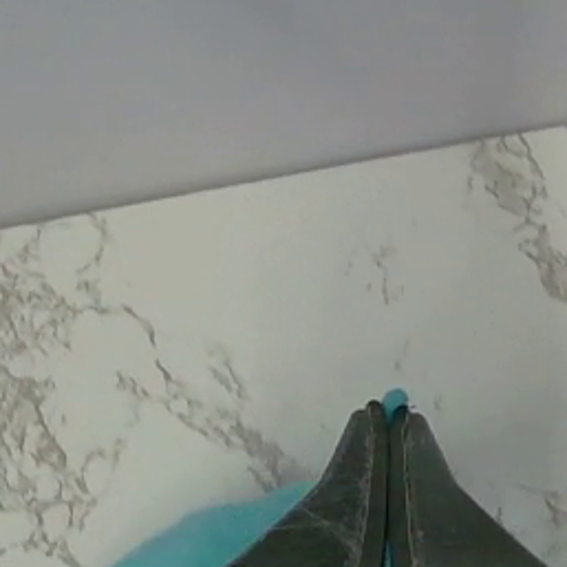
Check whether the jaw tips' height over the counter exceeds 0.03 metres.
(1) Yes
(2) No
1
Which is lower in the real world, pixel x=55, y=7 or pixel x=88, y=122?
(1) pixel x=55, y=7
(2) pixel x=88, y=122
2
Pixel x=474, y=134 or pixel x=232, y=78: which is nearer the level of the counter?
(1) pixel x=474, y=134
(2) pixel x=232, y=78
1
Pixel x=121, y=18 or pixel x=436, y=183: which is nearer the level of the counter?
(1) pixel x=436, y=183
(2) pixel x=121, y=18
1
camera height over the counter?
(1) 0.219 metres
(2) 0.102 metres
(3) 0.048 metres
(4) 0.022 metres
1
